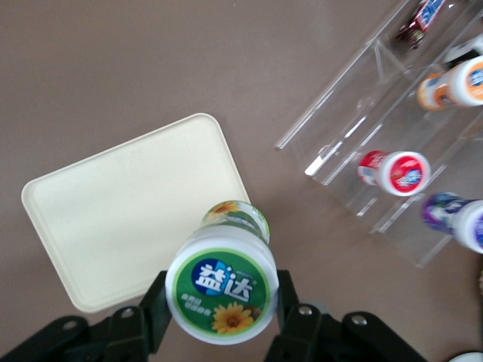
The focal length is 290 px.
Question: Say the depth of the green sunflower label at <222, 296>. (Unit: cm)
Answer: about 13.5 centimeters

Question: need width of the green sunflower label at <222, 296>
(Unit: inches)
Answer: about 1.8 inches

